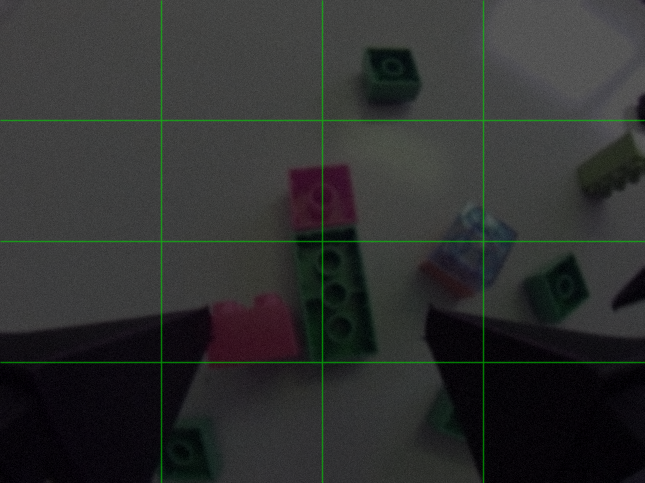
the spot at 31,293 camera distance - 0.17 meters
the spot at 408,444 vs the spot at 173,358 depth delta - 0.08 meters
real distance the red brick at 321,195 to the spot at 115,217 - 0.12 meters
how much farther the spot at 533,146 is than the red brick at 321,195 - 0.04 meters
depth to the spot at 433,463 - 0.16 meters
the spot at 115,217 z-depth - 0.18 meters
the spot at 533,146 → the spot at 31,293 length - 0.35 meters
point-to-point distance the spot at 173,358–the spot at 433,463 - 0.16 meters
